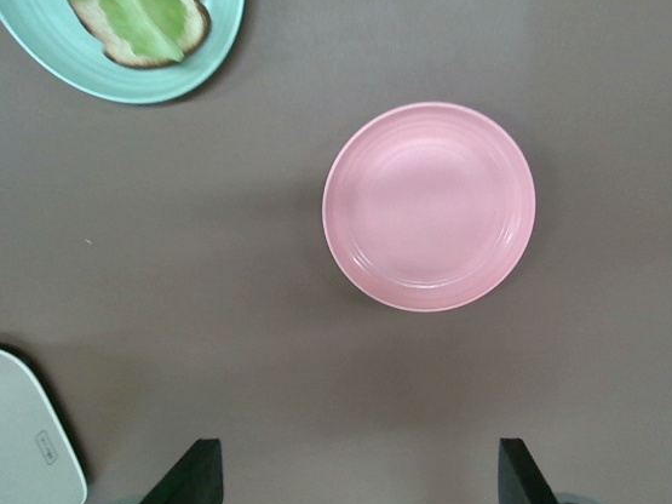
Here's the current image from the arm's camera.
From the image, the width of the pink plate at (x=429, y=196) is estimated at 19.6 cm.
